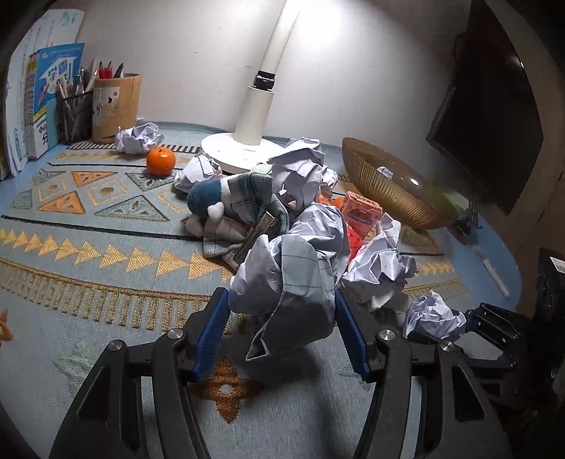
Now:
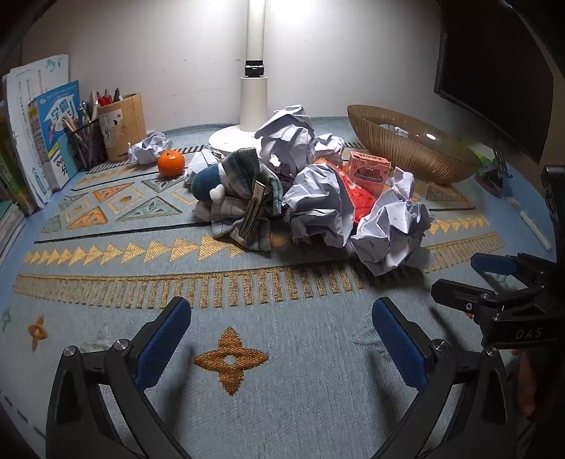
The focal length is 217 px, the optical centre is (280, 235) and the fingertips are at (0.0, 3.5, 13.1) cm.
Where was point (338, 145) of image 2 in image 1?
[331, 178]
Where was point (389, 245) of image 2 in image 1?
[376, 289]
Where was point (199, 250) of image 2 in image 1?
[188, 268]
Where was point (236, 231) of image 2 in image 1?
[230, 255]
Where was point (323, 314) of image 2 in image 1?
[313, 348]
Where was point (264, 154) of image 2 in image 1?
[276, 183]
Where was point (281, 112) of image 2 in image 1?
[300, 144]
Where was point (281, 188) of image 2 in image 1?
[288, 222]
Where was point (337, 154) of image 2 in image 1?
[329, 188]
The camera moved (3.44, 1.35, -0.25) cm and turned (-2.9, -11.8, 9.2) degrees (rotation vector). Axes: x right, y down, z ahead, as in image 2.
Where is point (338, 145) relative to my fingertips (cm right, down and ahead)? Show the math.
Same point in image 1: (331, 178)
Lens distortion: too large to triangulate
Estimated depth ≈ 25.5 cm
Right of the camera ≈ 7.5 cm
Down from the camera ≈ -11.6 cm
From the fingertips = (right, down, depth) − fingertips = (7.5, -11.6, 25.5) − (0.0, 3.5, 13.1) = (7.5, -15.1, 12.4) cm
Between the fingers? no
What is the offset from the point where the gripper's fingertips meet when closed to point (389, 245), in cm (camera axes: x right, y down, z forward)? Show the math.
Same point in image 1: (376, 289)
Lens distortion: small
With the camera's turn undone = (376, 289) rotated by (2.9, 11.8, -9.2) degrees = (442, 262)
Parallax in x = 442 − 389 = 53 px
Pixels from centre = 442 − 280 = 162 px
Depth = (focal length × move right − pixels from centre × move ahead) ÷ parallax = (217 × 3.44 − 162 × (-0.25)) ÷ 53 = (746.48 − (-40.5)) ÷ 53 = 786.98 ÷ 53 = 14.8 cm
Right of the camera ≈ 8.2 cm
Down from the camera ≈ 0.8 cm
From the fingertips = (right, down, depth) − fingertips = (8.2, 0.8, 14.8) − (0.0, 3.5, 13.1) = (8.2, -2.7, 1.7) cm
Between the fingers? no
